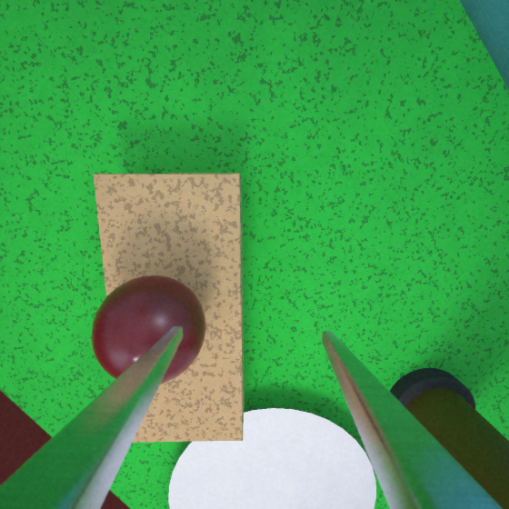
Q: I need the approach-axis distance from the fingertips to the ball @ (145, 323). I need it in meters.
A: 0.024 meters from the fingertips.
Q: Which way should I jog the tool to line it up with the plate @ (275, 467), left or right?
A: Right, I think.
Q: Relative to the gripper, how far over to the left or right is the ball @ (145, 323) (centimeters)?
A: Maybe 6.2 centimeters left.
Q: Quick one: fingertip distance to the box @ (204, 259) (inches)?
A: approx 4.0 inches
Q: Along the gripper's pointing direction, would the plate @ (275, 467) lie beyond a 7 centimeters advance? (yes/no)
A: Yes
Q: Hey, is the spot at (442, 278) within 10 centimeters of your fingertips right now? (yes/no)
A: No
